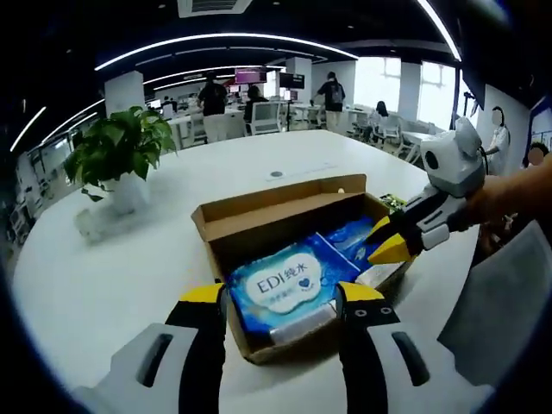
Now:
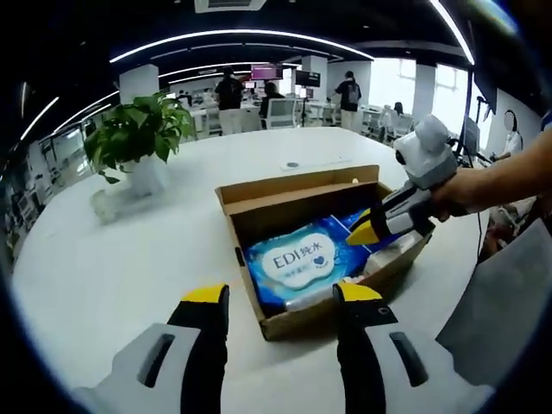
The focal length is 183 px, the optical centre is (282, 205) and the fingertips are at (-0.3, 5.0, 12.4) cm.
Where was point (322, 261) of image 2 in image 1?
[307, 283]
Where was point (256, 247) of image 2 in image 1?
[239, 271]
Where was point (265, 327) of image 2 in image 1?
[249, 359]
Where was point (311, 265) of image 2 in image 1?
[297, 288]
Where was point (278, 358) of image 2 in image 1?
[266, 382]
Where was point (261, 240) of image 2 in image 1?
[244, 263]
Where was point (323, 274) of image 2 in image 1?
[309, 297]
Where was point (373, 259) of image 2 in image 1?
[361, 281]
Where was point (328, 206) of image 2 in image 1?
[313, 222]
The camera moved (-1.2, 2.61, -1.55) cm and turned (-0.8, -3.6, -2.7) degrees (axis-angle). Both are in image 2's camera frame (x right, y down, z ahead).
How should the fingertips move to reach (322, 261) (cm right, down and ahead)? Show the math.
Same point in image 1: (307, 283)
Lens distortion: too large to triangulate
Depth ≈ 24.6 cm
Right of the camera ≈ 5.6 cm
Down from the camera ≈ 8.0 cm
Offset = (right, down, depth) - fingertips = (5.6, 8.0, 24.6) - (-0.3, 5.0, 12.4) = (5.9, 3.0, 12.2) cm
Between the fingers? no
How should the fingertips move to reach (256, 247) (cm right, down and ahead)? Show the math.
Same point in image 1: (239, 271)
Lens distortion: too large to triangulate
Depth ≈ 26.4 cm
Right of the camera ≈ -3.9 cm
Down from the camera ≈ 6.2 cm
Offset = (right, down, depth) - fingertips = (-3.9, 6.2, 26.4) - (-0.3, 5.0, 12.4) = (-3.6, 1.2, 14.0) cm
Between the fingers? no
